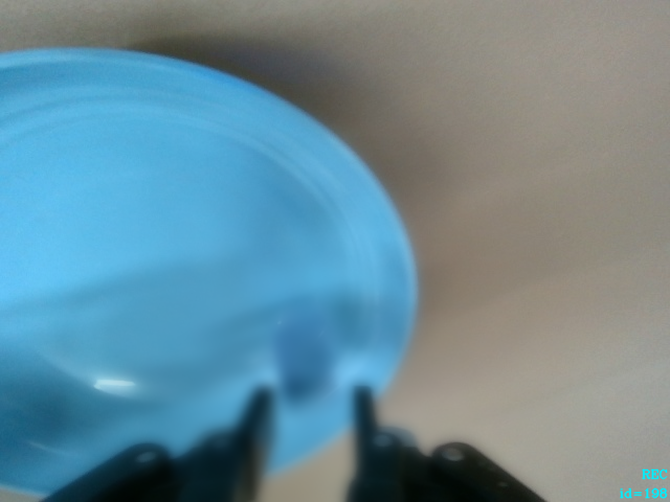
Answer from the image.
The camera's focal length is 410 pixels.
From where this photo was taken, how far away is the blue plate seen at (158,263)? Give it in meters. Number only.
0.158
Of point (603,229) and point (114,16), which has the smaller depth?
point (114,16)
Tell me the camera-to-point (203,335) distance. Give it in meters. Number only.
0.180
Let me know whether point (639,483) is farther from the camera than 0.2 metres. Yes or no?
yes
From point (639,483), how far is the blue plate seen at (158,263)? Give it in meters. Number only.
0.469
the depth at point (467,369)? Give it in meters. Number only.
0.241
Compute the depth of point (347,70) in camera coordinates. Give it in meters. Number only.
0.144
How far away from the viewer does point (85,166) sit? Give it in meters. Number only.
0.135
